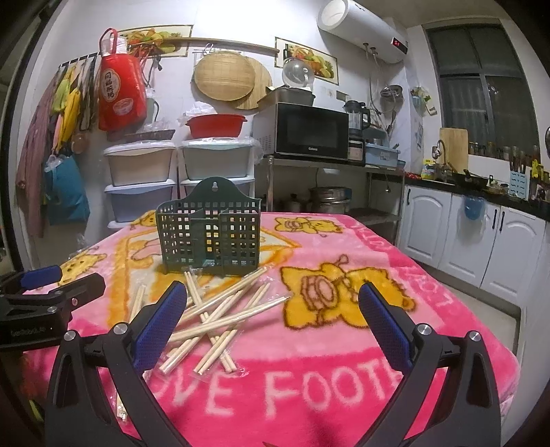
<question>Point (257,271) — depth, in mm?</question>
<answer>Somewhere near 324 mm.</answer>
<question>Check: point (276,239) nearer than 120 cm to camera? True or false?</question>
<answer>True.</answer>
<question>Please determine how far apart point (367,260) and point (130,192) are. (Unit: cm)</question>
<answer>The distance is about 87.2 cm.</answer>
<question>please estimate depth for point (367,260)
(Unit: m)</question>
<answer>Roughly 0.386 m.</answer>
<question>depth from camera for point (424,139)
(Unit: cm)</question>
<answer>Around 160.1 cm.</answer>
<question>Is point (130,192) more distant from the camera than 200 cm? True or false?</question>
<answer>False.</answer>
